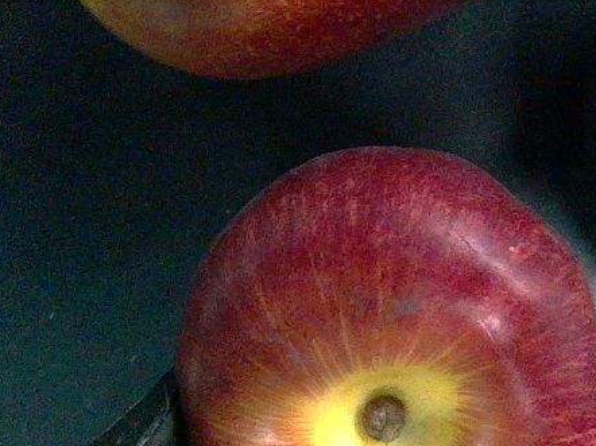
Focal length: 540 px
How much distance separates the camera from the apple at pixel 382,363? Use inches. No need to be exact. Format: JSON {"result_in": 3}
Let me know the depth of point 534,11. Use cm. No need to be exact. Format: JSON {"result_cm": 14}
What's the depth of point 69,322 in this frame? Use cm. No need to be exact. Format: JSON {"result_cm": 18}
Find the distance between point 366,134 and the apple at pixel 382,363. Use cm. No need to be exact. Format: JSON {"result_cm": 9}
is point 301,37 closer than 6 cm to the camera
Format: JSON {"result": false}
